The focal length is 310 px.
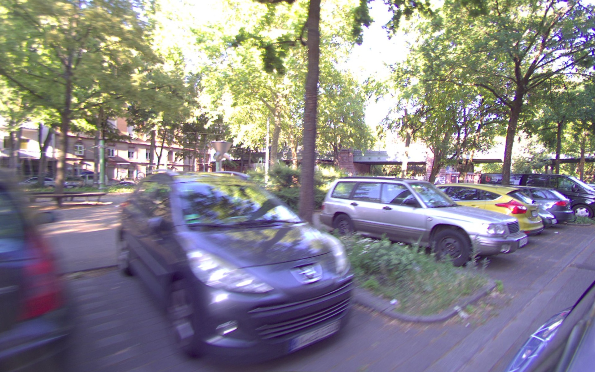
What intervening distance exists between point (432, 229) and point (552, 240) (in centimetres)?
468

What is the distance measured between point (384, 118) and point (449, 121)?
5437 millimetres

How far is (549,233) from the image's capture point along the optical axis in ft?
29.5

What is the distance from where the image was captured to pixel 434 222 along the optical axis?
5776 mm

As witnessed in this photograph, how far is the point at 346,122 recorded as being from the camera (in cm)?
2972

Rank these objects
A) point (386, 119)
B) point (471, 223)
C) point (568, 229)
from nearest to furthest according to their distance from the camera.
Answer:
point (471, 223)
point (568, 229)
point (386, 119)

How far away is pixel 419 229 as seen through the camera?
6049 millimetres

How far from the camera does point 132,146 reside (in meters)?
48.1

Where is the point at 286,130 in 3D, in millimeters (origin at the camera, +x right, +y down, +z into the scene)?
(-989, -6639, 41296)

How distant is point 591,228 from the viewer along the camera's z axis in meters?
10.4

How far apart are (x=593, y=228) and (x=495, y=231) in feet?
27.4

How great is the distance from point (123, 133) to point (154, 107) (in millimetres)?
39519

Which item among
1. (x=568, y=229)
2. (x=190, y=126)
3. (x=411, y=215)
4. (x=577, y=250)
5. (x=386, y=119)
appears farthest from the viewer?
(x=190, y=126)

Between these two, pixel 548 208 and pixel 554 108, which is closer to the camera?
pixel 548 208

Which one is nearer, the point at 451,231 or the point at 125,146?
the point at 451,231

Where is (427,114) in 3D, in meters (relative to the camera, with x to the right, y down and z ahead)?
(9.39, -4.58, 21.55)

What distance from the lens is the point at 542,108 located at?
749 inches

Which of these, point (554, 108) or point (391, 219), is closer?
point (391, 219)

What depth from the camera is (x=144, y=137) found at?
49.3 m

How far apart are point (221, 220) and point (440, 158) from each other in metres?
33.5

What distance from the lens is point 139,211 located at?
159 inches

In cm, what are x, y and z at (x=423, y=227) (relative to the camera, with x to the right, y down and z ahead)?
(253, 85, 598)

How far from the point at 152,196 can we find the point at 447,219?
4924 mm
